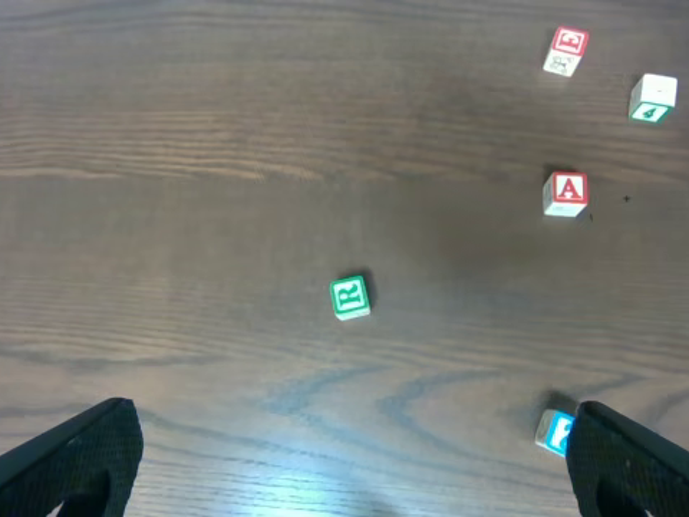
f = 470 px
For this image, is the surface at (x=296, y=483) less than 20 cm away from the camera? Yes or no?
no

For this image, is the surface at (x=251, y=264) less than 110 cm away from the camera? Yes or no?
yes

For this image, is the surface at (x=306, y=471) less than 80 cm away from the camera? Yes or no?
yes

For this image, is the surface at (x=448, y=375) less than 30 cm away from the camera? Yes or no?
no

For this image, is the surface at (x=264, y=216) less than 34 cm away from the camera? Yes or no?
no

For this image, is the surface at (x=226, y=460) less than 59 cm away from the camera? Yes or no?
yes

